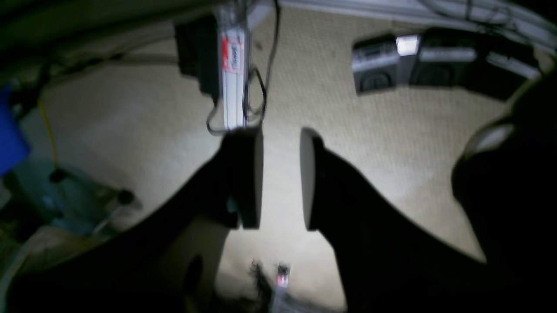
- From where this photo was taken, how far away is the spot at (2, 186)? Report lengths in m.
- That's 1.219 metres.
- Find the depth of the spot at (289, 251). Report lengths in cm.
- Looks like 117.3 centimetres.
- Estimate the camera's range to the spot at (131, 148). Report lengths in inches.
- Estimated at 36.9 inches.
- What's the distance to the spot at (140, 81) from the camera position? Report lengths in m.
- Depth: 0.740 metres.
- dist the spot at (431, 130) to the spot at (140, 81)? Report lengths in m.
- Roughly 0.857 metres in a straight line.
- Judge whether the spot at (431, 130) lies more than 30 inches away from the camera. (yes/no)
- No.
